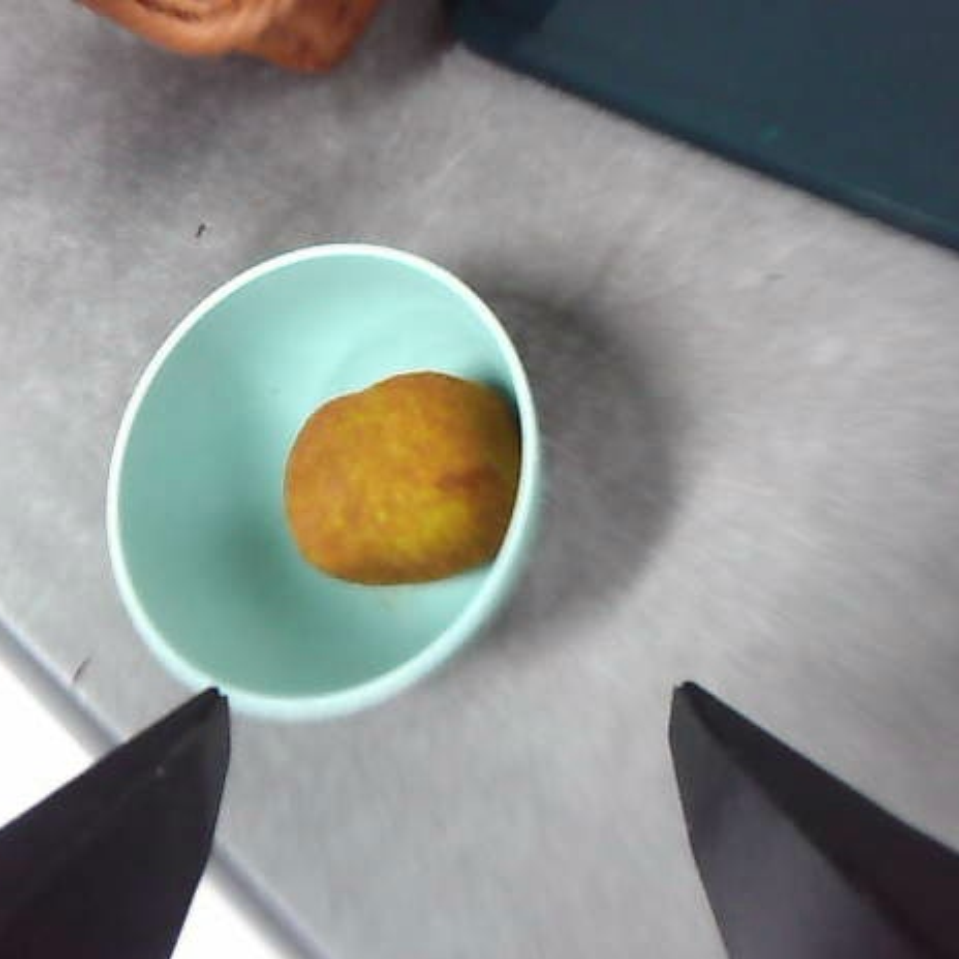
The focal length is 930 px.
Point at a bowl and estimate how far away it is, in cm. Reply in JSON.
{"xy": [203, 497], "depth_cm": 26.9}
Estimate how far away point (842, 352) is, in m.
0.246
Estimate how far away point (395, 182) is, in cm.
30.9
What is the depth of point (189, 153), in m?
0.345
